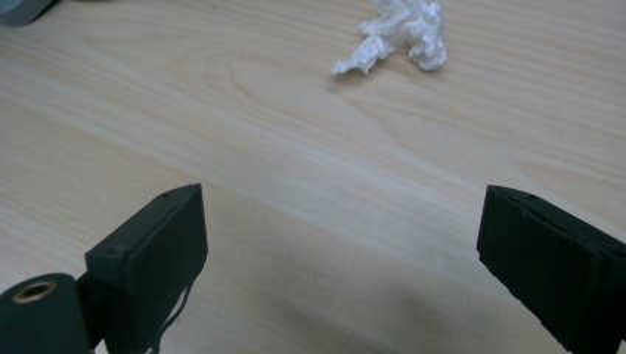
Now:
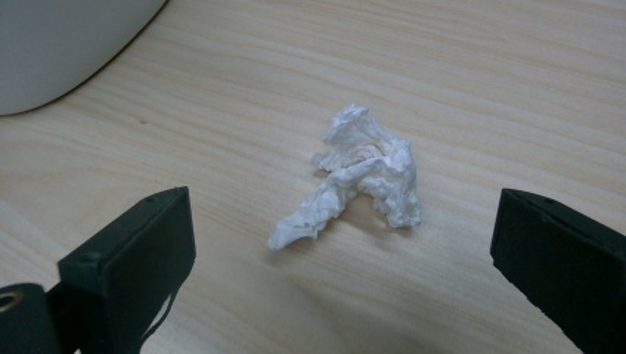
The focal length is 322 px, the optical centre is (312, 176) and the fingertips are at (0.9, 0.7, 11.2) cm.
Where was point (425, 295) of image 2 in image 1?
[451, 112]
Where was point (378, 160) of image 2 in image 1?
[417, 8]
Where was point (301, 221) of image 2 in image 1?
[356, 61]
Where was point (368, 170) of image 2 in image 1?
[409, 14]
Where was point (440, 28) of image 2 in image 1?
out of view
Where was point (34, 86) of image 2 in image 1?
out of view
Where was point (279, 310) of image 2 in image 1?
[341, 118]
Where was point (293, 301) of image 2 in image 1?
[351, 113]
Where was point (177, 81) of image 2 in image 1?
out of view
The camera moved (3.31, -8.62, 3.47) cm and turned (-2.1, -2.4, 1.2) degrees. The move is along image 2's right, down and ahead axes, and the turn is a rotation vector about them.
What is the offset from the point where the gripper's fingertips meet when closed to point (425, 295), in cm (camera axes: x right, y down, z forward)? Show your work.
Match in image 1: (451, 112)
Lens distortion: small
With the camera's turn undone = (451, 112) rotated by (2.1, 2.4, -1.2) degrees = (467, 95)
Disparity in y = 95 − 295 = -200 px
Pixels from centre = 95 − 176 = -81 px
Depth = (focal length × move down − pixels from centre × move ahead) ÷ disparity = (322 × (-8.62) − (-81) × 3.47) ÷ (-200) = (-2775.64 − (-281.07)) ÷ (-200) = -2494.57 ÷ (-200) = 12.5 cm
Right of the camera = (x − centre x) × depth ÷ focal length = (425 − 312) × 12.5 ÷ 322 = 4.4 cm
Down from the camera = (y − centre y) × depth ÷ focal length = (295 − 176) × 12.5 ÷ 322 = 4.6 cm
From the fingertips = (right, down, depth) − fingertips = (4.4, 4.6, 12.5) − (0.9, 0.7, 11.2) = (3.5, 3.9, 1.3) cm
Would the fingertips close on that exact spot? no
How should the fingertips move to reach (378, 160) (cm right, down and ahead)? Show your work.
Match in image 1: (417, 8)
Lens distortion: small
With the camera's turn undone = (417, 8) rotated by (2.1, 2.4, -1.2) degrees = (431, -12)
Disparity in y = -12 − 160 = -172 px
Pixels from centre = -12 − 176 = -188 px
Depth = (focal length × move down − pixels from centre × move ahead) ÷ disparity = (322 × (-8.62) − (-188) × 3.47) ÷ (-172) = (-2775.64 − (-652.36)) ÷ (-172) = -2123.28 ÷ (-172) = 12.3 cm
Right of the camera = (x − centre x) × depth ÷ focal length = (378 − 312) × 12.3 ÷ 322 = 2.5 cm
Down from the camera = (y − centre y) × depth ÷ focal length = (160 − 176) × 12.3 ÷ 322 = -0.6 cm
From the fingertips = (right, down, depth) − fingertips = (2.5, -0.6, 12.3) − (0.9, 0.7, 11.2) = (1.6, -1.3, 1.1) cm
Would the fingertips close on that exact spot? maybe
